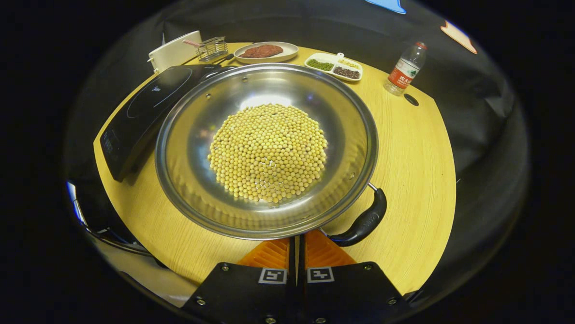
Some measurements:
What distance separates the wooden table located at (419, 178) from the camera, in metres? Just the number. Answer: 0.209
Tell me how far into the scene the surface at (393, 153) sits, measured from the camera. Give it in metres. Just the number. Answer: 0.234
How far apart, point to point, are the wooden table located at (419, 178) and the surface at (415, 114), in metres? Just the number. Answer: 0.224
